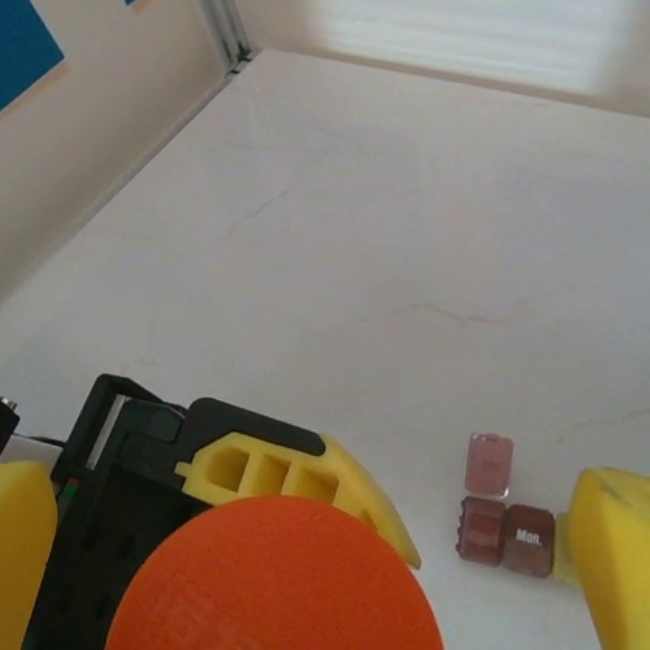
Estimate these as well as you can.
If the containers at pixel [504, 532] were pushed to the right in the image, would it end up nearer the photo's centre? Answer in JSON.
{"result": "no"}
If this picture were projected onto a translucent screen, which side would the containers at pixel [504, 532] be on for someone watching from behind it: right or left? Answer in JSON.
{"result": "left"}
